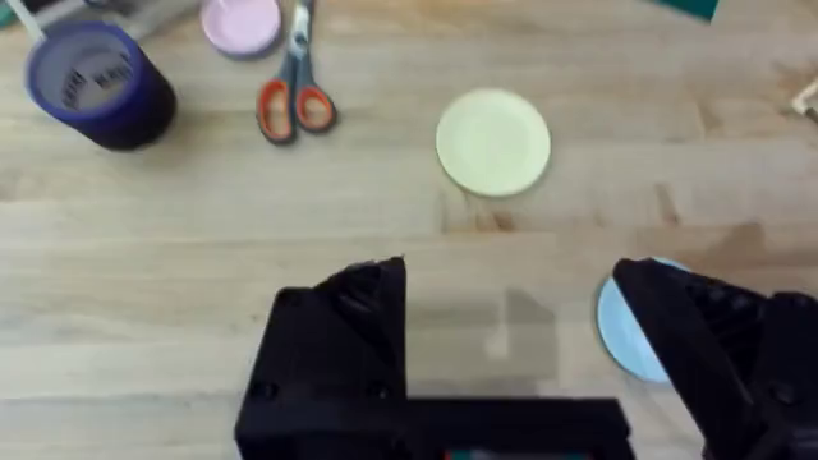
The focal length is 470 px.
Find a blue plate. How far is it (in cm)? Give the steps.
Pixel: (621, 335)
Endpoints: (599, 294), (648, 381)
Span in the image = √((648 − 599)² + (381 − 294)²) = 100 px
Physical span ≈ 8.8 cm
Depth = focal length × physical span / span in the image = 470 × 8.8 / 100 = 41.4 cm
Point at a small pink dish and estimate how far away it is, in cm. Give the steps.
Pixel: (243, 23)
Endpoints: (203, 30), (281, 30)
Span in the image = 281 − 203 = 78 px
Physical span ≈ 8.0 cm
Depth = focal length × physical span / span in the image = 470 × 8.0 / 78 = 48.2 cm
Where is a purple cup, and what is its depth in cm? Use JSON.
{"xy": [97, 83], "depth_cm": 46.4}
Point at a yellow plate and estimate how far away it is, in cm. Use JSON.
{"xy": [493, 141], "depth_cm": 47.5}
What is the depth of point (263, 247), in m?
0.447
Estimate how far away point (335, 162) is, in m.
0.468
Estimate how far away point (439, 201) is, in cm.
46.2
